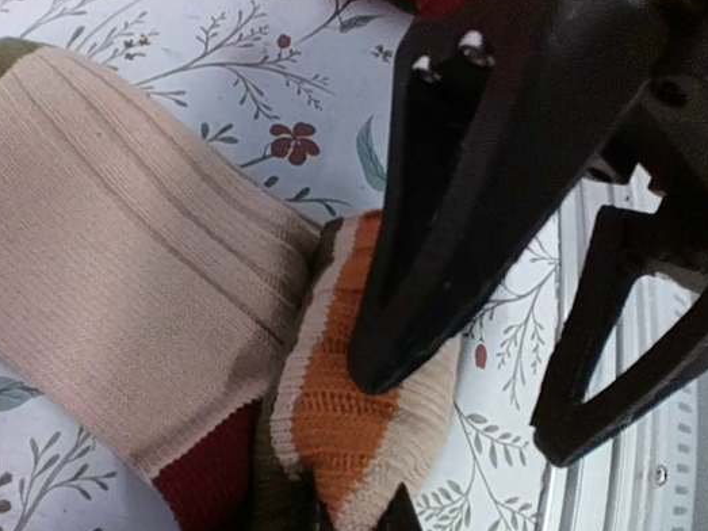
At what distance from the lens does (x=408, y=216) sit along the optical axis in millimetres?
92

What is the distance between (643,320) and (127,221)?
229mm

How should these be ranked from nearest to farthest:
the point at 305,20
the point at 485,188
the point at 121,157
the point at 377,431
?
1. the point at 485,188
2. the point at 377,431
3. the point at 121,157
4. the point at 305,20

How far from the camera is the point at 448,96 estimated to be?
0.305ft

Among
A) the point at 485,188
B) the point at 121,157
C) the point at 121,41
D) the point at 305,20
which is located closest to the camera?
the point at 485,188

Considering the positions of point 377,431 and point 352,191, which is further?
point 352,191

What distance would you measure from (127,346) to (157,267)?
21 mm

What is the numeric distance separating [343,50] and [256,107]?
5.3 centimetres

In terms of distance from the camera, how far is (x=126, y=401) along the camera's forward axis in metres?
0.096

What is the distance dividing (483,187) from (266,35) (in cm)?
13.6

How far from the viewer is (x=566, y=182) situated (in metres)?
0.059

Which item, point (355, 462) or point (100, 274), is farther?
point (100, 274)

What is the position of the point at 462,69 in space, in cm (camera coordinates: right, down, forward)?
(2.1, -3.7, 8.1)

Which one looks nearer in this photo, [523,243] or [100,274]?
[523,243]

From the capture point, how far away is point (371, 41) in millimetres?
184

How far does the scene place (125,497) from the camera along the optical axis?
9.2 cm

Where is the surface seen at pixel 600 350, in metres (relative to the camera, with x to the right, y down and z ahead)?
(0.067, 0.023, 0.112)

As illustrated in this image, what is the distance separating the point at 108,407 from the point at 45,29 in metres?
0.128

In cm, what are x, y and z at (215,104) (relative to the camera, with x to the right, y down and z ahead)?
(-4.5, -5.2, 14.0)

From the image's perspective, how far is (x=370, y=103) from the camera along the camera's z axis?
0.169 m

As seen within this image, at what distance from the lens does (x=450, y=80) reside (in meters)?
0.087

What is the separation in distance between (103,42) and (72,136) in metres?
0.052

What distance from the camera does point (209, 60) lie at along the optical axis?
145 millimetres
